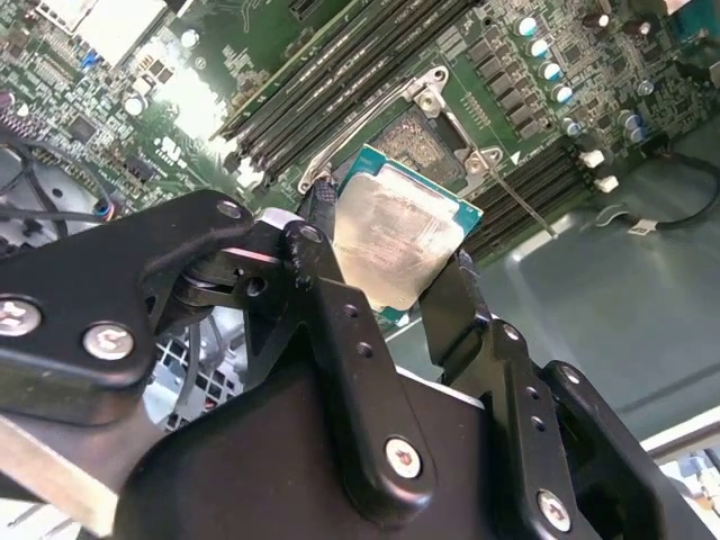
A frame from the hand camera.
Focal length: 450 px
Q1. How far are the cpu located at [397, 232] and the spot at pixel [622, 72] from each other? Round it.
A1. 0.18 m

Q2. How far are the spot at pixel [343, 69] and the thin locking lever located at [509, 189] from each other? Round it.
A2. 0.12 m

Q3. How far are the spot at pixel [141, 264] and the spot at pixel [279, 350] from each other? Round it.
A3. 0.03 m

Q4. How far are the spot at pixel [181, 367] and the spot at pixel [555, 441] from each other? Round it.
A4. 0.24 m

